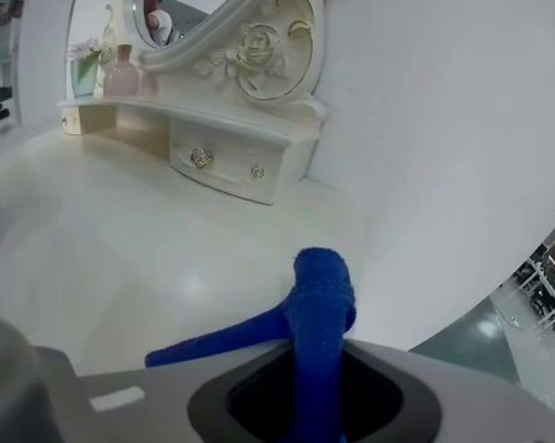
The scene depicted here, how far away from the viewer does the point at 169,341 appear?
0.338 ft

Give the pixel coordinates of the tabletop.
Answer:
(110, 241)

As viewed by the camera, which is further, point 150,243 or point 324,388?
point 150,243

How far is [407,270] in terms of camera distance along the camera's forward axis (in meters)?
0.315

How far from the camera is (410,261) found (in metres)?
0.306

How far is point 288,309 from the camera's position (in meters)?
0.094

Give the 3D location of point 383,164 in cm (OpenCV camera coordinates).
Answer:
(17.2, -10.2, 27.6)

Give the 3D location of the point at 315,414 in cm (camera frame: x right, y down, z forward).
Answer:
(1.2, 8.5, 5.6)

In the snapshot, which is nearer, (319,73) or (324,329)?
(324,329)

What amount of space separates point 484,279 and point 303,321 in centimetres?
47.5

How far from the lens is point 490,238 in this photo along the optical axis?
208 millimetres

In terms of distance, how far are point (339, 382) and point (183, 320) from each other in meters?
0.107

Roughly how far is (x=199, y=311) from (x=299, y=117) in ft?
0.897

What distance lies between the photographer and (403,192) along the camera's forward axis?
0.899 ft

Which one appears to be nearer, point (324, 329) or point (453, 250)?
point (324, 329)

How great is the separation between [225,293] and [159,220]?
0.112 meters

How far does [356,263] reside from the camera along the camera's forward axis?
19.4cm

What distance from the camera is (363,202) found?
317mm
